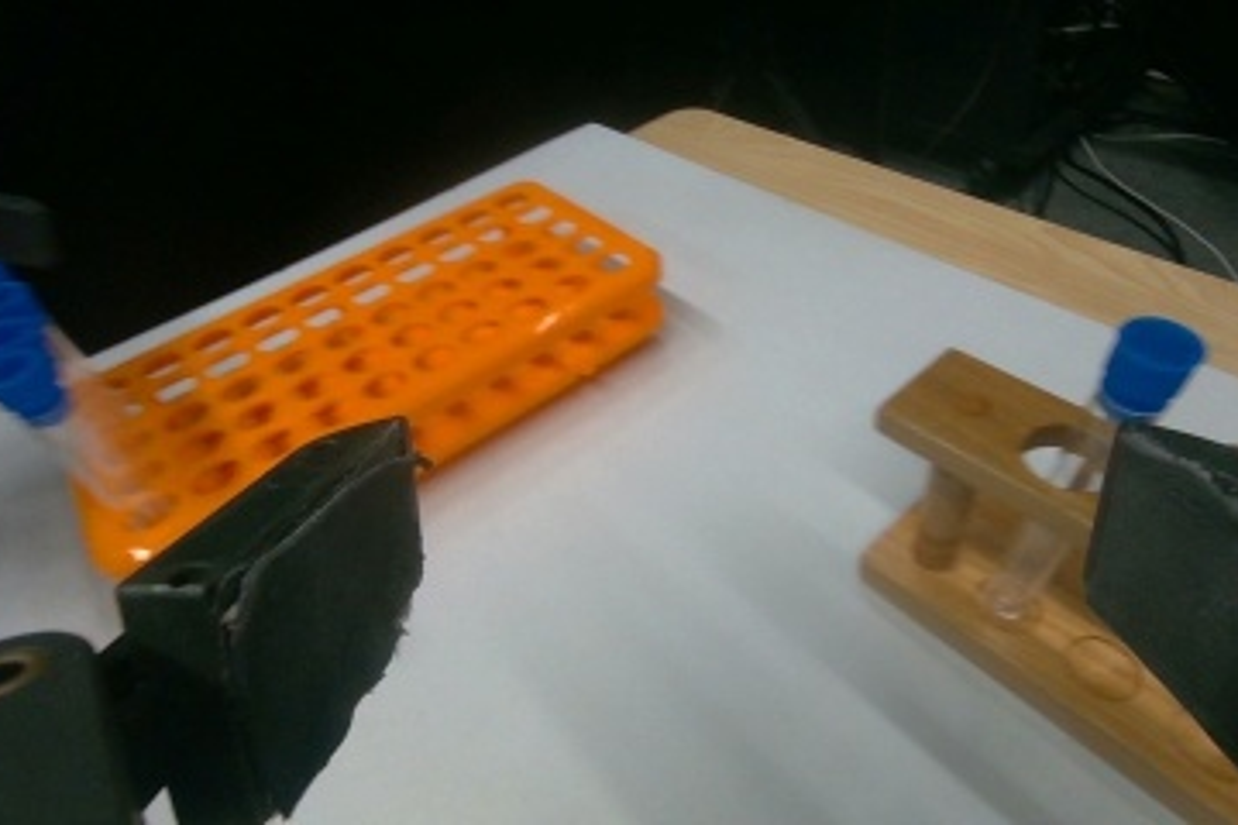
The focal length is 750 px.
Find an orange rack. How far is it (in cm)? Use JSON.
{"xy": [452, 328], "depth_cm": 31.7}
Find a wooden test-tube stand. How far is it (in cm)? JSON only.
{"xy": [968, 417], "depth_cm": 19.6}
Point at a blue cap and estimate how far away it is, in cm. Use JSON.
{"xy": [1157, 359], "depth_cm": 14.9}
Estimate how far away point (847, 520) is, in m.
0.28
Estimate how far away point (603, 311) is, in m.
0.33
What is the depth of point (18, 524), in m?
0.33
